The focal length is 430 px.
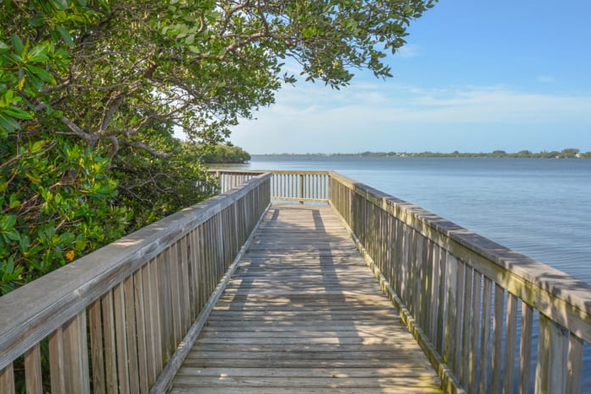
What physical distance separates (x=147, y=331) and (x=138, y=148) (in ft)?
13.9

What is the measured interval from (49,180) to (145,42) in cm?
184

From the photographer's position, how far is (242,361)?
3.17 metres

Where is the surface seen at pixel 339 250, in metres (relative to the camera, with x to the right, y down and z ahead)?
(0.70, 0.84, 6.79)

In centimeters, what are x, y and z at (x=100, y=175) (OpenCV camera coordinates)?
(-150, -17, 340)

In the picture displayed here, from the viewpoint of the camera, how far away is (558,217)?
2187 centimetres

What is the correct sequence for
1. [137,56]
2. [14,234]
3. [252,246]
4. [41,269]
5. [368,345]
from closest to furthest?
[14,234] → [41,269] → [368,345] → [137,56] → [252,246]

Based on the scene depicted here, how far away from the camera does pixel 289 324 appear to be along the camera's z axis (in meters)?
3.85

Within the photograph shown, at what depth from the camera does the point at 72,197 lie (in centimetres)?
290

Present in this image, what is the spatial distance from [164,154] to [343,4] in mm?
2942

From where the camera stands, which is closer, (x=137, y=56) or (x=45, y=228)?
(x=45, y=228)

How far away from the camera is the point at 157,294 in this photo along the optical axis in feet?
8.46

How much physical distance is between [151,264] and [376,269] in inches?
124

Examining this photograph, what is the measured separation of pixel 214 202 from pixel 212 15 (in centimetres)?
167

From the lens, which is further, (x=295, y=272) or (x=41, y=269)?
(x=295, y=272)

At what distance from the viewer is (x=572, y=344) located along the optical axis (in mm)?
1450

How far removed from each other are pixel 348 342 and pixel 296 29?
3.23m

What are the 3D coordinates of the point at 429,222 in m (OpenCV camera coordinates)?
(0.93, 0.17, 2.92)

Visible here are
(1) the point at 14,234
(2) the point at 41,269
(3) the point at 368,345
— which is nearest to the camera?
(1) the point at 14,234

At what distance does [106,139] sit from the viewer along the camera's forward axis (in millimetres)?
5212

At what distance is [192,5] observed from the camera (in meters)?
3.21

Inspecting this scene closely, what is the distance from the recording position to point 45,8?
1.92 meters
